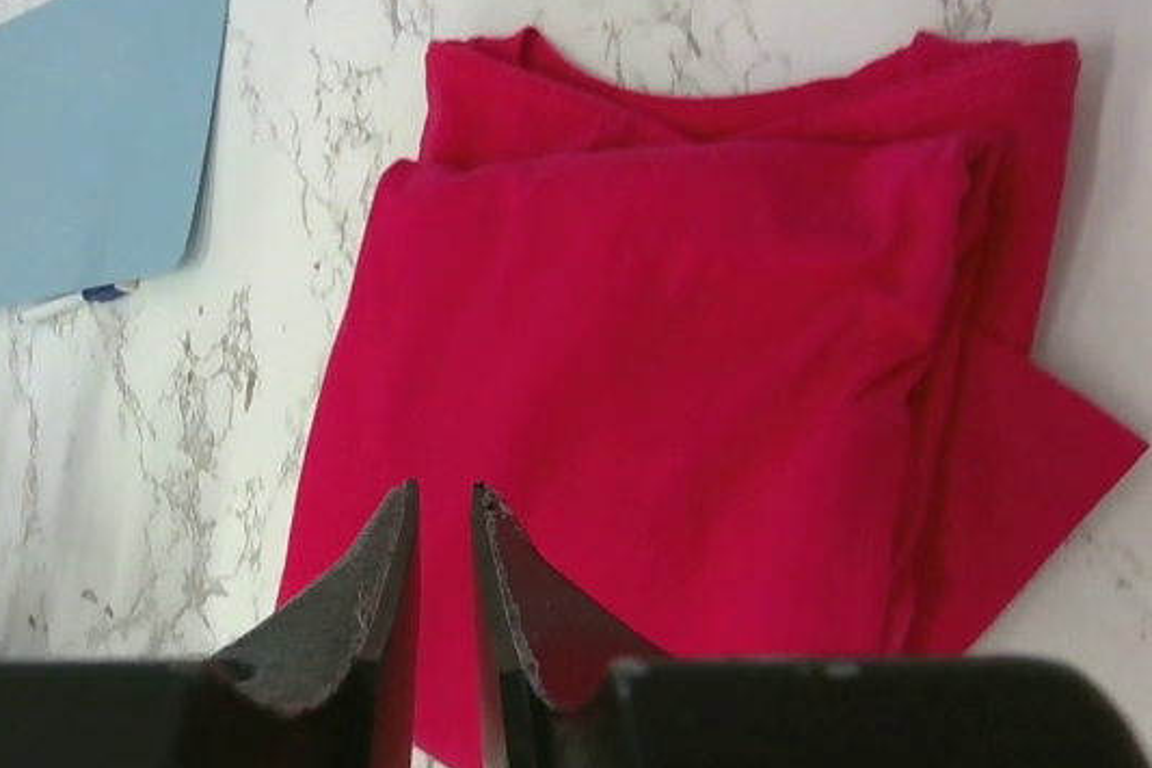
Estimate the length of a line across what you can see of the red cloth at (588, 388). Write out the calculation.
Actual span: about 22.9 cm
Edge pixels: (311, 435), (1036, 314)
Span in the image = sqrt((1036 - 311)^2 + (435 - 314)^2) = 735 px
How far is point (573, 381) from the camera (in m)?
0.262
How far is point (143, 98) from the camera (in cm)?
49.1
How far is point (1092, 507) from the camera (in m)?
0.208
